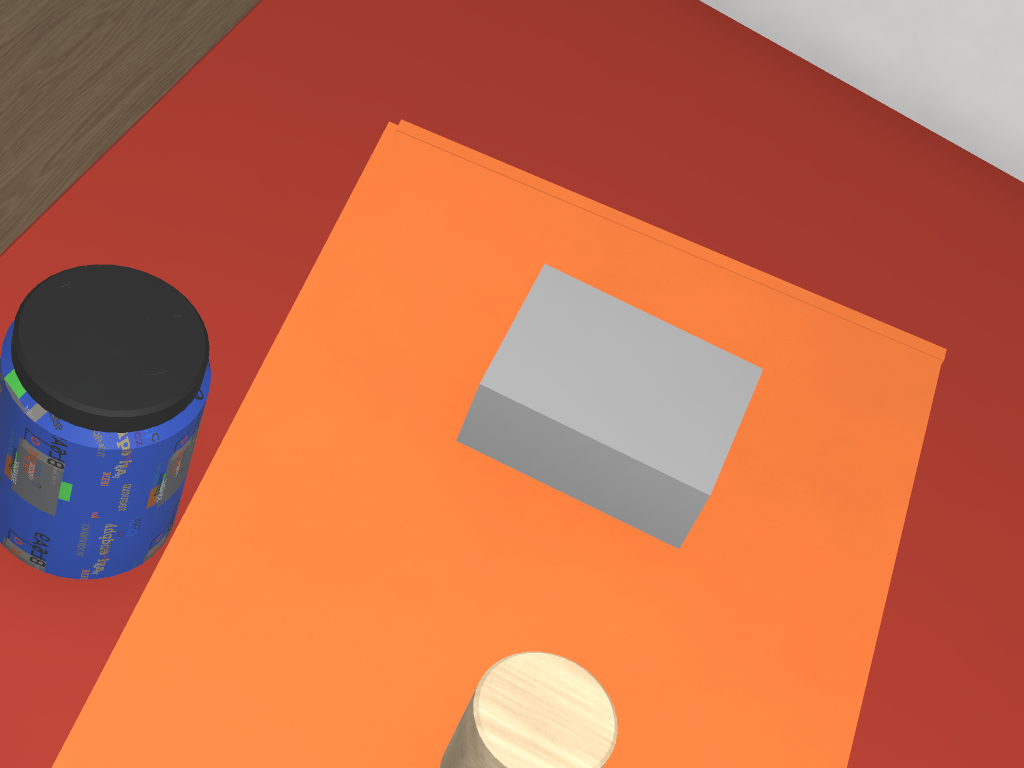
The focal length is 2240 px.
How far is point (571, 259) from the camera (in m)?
0.76
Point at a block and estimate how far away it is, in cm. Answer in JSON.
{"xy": [610, 406], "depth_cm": 68.2}
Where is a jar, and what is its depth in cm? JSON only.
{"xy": [98, 419], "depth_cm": 92.8}
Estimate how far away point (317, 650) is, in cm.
63.7
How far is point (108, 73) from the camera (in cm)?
241.1
